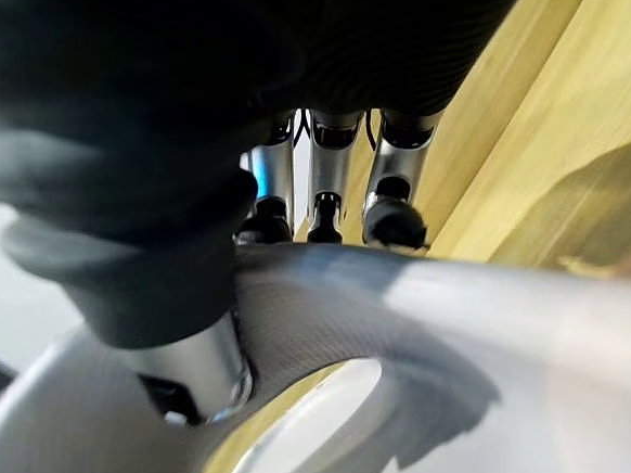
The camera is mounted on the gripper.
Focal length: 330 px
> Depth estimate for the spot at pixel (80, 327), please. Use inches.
3.5 inches
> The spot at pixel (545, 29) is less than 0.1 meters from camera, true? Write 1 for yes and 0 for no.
0
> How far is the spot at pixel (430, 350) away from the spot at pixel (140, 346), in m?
0.065 meters
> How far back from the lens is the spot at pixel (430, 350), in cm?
8.0 centimeters
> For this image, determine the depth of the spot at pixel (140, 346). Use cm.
6.2 centimeters
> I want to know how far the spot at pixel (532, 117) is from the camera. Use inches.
6.7 inches
